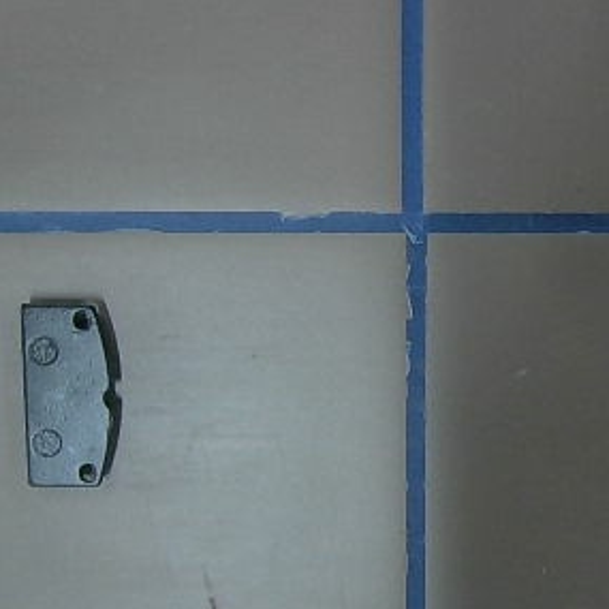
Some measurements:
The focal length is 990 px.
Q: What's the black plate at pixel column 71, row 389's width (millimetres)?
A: It measures about 44 millimetres.
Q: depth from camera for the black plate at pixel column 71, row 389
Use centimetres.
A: The black plate at pixel column 71, row 389 sits about 47.4 centimetres away.
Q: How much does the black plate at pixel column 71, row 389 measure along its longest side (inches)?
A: It comes to about 3.6 inches.
